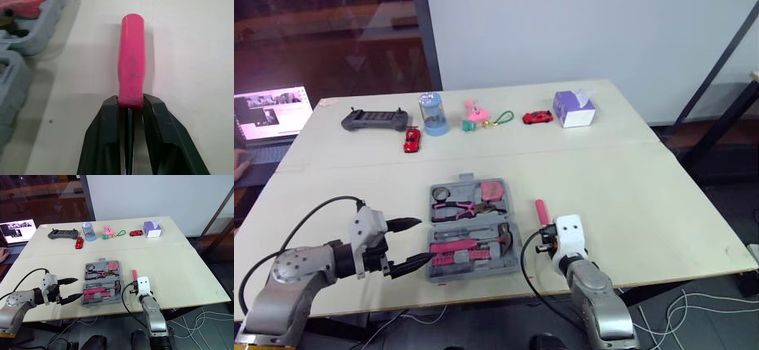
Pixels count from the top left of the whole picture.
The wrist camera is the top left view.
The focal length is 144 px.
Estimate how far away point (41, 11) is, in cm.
13.4
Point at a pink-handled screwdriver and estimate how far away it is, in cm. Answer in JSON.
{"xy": [131, 58], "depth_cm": 9.5}
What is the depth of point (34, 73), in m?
0.114
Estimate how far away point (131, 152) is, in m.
0.077
